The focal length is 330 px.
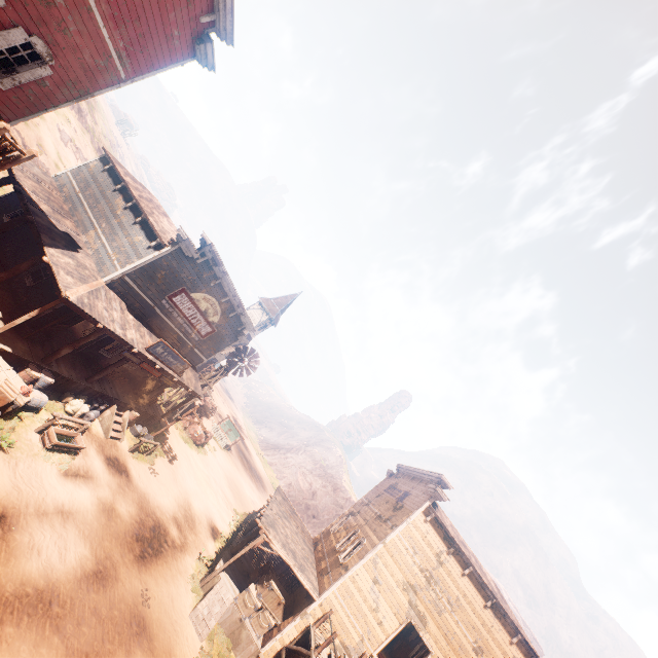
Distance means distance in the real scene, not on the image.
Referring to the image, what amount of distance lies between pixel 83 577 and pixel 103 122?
78297 mm

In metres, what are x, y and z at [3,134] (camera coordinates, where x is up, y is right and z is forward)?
(4.03, -6.73, 6.80)

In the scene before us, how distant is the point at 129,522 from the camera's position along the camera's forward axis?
44.0 feet

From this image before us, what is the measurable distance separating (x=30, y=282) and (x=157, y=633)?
1417cm

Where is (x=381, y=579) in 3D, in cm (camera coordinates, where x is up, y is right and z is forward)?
(-1221, 258, 1605)

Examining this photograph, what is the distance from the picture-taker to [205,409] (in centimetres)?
2980

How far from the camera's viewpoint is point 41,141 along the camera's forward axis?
3178 cm

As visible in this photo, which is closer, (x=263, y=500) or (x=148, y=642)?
(x=148, y=642)

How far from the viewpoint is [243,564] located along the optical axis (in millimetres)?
18938

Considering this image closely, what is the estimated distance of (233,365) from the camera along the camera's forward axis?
1075 inches

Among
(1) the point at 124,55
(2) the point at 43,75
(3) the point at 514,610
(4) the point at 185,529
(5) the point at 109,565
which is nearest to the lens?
(2) the point at 43,75

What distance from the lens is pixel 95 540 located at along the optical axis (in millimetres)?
11148

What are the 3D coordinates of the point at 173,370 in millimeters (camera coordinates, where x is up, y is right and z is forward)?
(-2239, -8374, 17688)

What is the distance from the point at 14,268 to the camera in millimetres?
11773

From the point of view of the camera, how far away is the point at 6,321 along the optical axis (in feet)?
39.4

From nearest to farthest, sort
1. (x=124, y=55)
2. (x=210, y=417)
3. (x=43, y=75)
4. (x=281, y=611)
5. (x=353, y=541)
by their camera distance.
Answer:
(x=43, y=75) → (x=124, y=55) → (x=281, y=611) → (x=353, y=541) → (x=210, y=417)

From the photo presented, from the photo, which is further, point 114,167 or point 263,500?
point 263,500

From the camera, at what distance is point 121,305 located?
14484mm

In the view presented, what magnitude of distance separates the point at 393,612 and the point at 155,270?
1940cm

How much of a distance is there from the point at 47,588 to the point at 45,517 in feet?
6.68

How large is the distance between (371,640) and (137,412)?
16.1 metres

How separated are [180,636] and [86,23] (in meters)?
19.8
